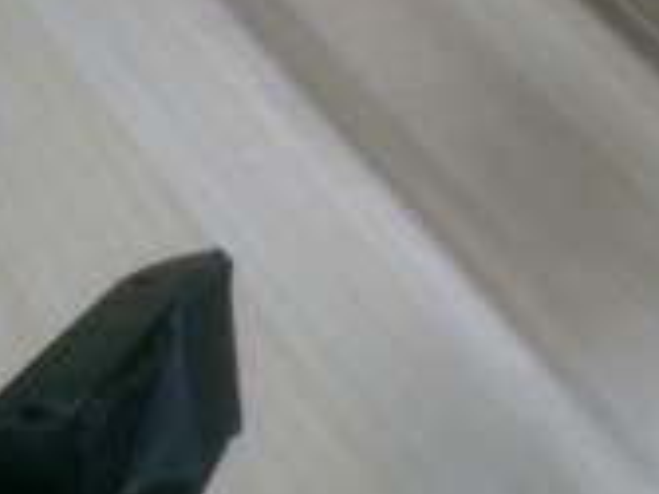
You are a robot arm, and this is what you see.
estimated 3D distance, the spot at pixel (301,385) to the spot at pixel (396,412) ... 20 mm
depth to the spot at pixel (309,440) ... 169 mm
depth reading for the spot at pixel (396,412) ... 169 mm
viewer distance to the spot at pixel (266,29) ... 207 mm
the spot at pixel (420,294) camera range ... 178 mm
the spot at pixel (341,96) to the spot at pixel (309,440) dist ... 78 mm
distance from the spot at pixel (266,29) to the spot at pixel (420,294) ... 75 mm
